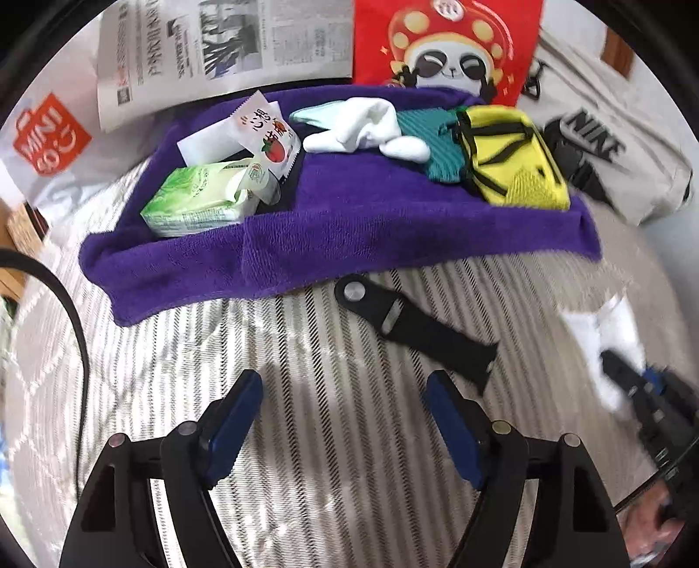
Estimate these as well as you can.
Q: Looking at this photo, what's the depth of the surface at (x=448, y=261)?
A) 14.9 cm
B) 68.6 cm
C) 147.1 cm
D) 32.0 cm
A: A
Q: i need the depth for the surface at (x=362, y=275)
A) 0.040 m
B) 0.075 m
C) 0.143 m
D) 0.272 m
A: C
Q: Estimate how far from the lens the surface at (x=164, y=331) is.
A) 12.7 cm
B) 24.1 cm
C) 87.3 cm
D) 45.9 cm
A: A
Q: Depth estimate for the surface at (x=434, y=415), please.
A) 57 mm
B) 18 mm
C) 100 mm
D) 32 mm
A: C
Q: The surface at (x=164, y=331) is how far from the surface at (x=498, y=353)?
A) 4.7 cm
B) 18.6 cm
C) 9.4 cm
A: B
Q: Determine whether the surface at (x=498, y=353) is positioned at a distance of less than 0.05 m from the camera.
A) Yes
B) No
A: B
